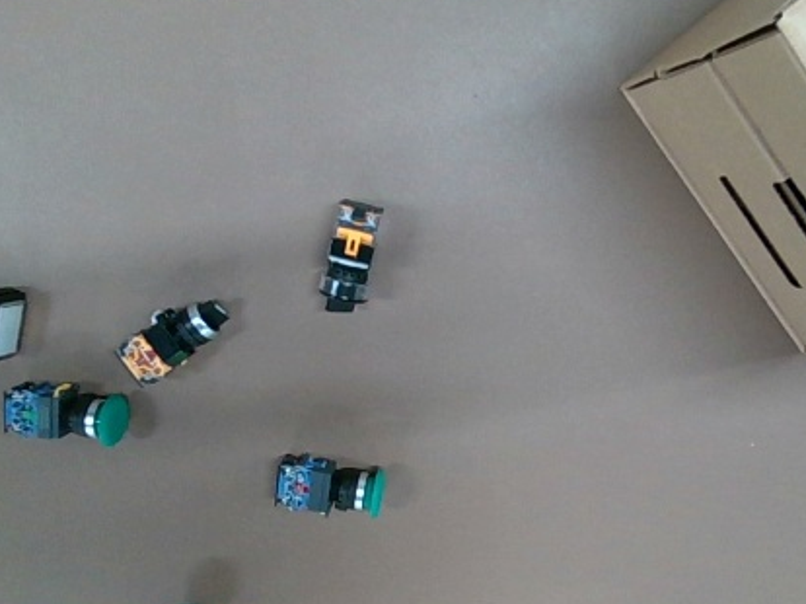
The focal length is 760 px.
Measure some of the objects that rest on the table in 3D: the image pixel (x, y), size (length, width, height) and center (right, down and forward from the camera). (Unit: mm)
1. small robot toy: [343, 283], [77, 32, 35], [-36, -31, 533] mm
2. small robot toy: [172, 338], [77, 37, 28], [-162, 24, 551] mm
3. small robot toy: [32, 410], [84, 39, 33], [-242, 79, 562] mm
4. small robot toy: [304, 482], [79, 38, 29], [-54, 136, 566] mm

